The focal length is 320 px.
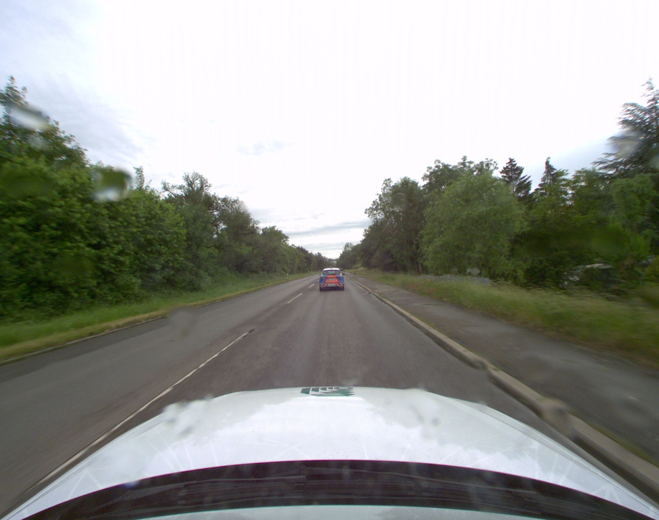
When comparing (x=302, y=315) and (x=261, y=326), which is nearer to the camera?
(x=261, y=326)

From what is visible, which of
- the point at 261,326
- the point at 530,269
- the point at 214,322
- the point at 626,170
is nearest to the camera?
the point at 261,326

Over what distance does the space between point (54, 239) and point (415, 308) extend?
620 inches

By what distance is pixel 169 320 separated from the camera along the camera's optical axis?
426 inches

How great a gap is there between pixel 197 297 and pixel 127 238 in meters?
4.96

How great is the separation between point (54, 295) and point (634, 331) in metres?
16.7

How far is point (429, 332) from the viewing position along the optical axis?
7.15 metres

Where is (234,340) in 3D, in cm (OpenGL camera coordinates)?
(-204, -170, -677)

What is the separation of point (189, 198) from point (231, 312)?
19509 mm

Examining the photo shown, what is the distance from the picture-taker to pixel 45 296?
11385 millimetres

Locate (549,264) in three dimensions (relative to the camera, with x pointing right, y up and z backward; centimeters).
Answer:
(1082, -25, -1599)

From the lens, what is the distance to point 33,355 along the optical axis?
21.8ft

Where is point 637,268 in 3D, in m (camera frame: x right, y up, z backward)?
(16.74, -0.48, -17.81)

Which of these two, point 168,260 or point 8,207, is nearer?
point 8,207

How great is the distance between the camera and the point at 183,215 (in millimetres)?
23207

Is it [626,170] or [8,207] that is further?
[626,170]

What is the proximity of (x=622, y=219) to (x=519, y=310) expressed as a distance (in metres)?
14.9

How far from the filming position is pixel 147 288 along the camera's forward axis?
1890 centimetres

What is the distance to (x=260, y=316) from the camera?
10.1m

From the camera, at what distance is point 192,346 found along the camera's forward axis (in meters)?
6.44

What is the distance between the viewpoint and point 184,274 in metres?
22.4

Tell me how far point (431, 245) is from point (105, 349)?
16.6m

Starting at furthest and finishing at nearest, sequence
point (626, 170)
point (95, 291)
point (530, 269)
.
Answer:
1. point (626, 170)
2. point (530, 269)
3. point (95, 291)
